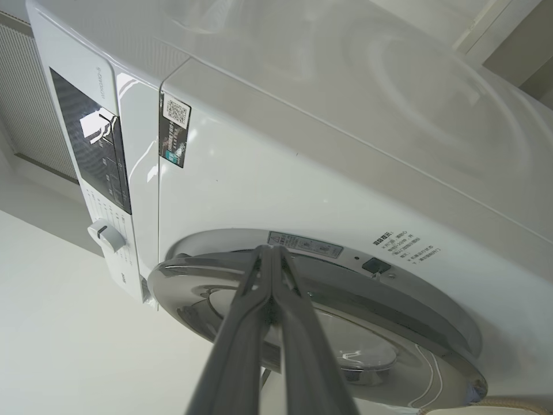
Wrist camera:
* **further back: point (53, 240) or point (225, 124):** Point (53, 240)
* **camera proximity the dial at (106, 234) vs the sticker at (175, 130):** The sticker
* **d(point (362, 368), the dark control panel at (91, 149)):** 507 millimetres
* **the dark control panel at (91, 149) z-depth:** 281 millimetres
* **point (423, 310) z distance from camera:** 250 millimetres
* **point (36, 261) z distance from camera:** 1527 millimetres
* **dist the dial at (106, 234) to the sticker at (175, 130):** 260 millimetres
